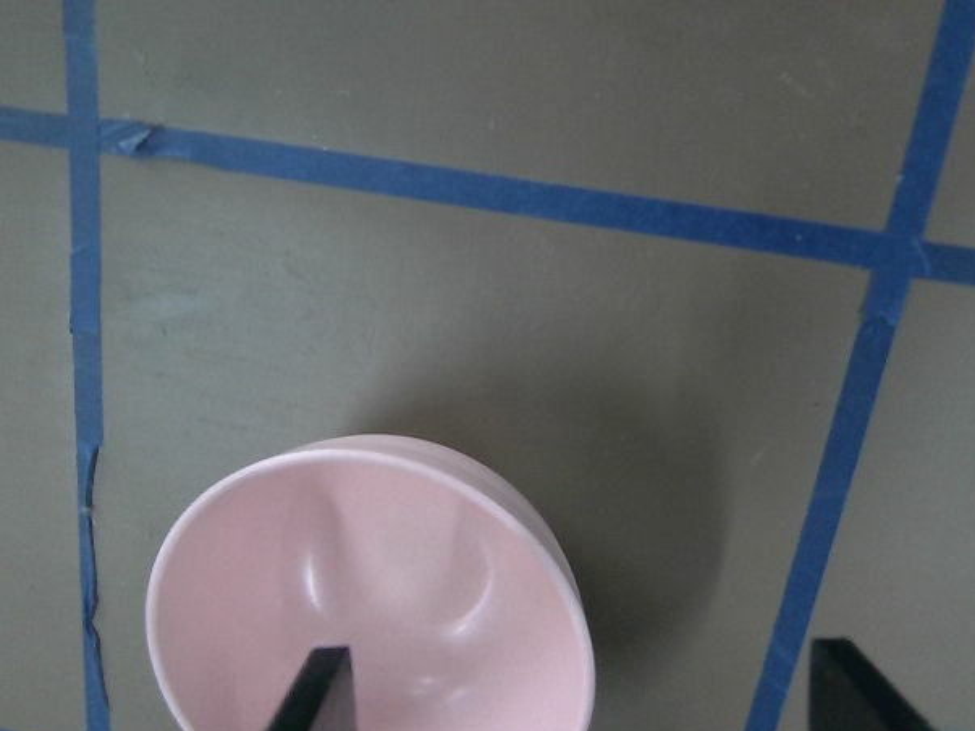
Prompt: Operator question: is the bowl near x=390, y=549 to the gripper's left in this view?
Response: Yes

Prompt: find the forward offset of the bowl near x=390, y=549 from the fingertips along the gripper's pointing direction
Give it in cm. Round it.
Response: 8 centimeters

